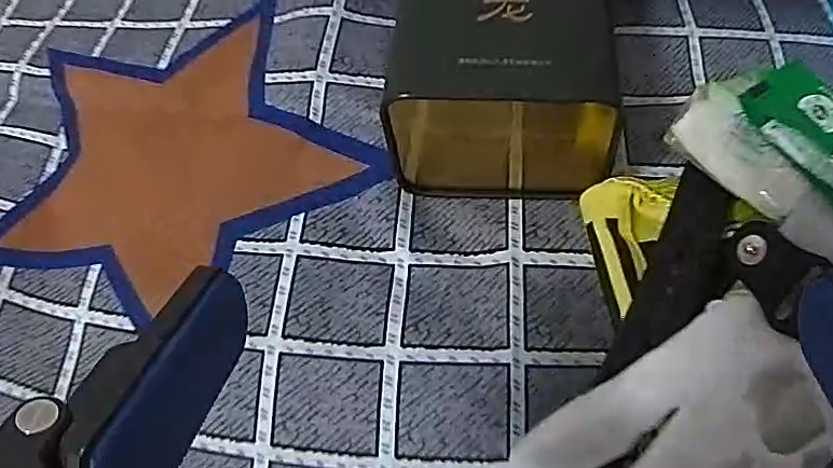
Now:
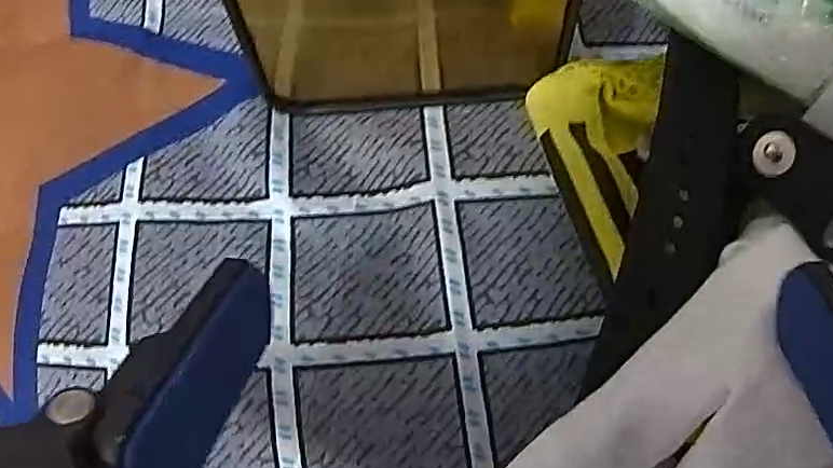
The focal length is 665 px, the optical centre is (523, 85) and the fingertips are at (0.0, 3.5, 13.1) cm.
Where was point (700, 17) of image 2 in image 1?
[708, 157]
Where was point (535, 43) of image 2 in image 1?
[590, 161]
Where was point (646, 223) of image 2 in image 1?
[647, 291]
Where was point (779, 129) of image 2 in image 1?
[757, 234]
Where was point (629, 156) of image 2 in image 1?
[647, 244]
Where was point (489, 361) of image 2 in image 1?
[532, 372]
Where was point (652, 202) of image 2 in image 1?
[652, 278]
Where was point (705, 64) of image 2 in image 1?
[707, 188]
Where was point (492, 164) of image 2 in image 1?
[552, 242]
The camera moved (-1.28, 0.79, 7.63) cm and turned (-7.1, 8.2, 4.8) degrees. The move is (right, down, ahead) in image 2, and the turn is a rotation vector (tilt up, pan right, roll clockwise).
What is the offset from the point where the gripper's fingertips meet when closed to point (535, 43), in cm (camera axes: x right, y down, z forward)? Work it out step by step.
Match in image 1: (590, 161)
Lens distortion: small
With the camera's turn undone = (590, 161) rotated by (7.1, -8.2, -4.8) degrees = (497, 76)
Shift in x = 497 - 535 = -38 px
Pixels from centre = 497 - 523 = -26 px
Depth = (focal length * move right - pixels from centre * move ahead) / shift = (665 * (-1.28) - (-26) * 7.63) / (-38) = (-851.2 - (-198.38)) / (-38) = -652.82 / (-38) = 17.2 cm
Right of the camera = (x - centre x) * depth / focal length = (535 - 523) * 17.2 / 665 = 0.3 cm
Down from the camera = (y - centre y) * depth / focal length = (43 - 85) * 17.2 / 665 = -1.1 cm
Offset = (right, down, depth) - fingertips = (0.3, -1.1, 17.2) - (0.0, 3.5, 13.1) = (0.3, -4.6, 4.1) cm
Would the fingertips close on that exact spot? no
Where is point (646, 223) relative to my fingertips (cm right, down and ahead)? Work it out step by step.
Match in image 1: (647, 291)
Lens distortion: small
With the camera's turn undone = (647, 291) rotated by (7.1, -8.2, -4.8) degrees = (561, 194)
Shift in x = 561 - 646 = -85 px
Pixels from centre = 561 - 523 = 38 px
Depth = (focal length * move right - pixels from centre * move ahead) / shift = (665 * (-1.28) - 38 * 7.63) / (-85) = (-851.2 - 289.94) / (-85) = -1141.14 / (-85) = 13.4 cm
Right of the camera = (x - centre x) * depth / focal length = (646 - 523) * 13.4 / 665 = 2.5 cm
Down from the camera = (y - centre y) * depth / focal length = (223 - 85) * 13.4 / 665 = 2.8 cm
Offset = (right, down, depth) - fingertips = (2.5, 2.8, 13.4) - (0.0, 3.5, 13.1) = (2.5, -0.7, 0.3) cm
Would the fingertips close on that exact spot? maybe
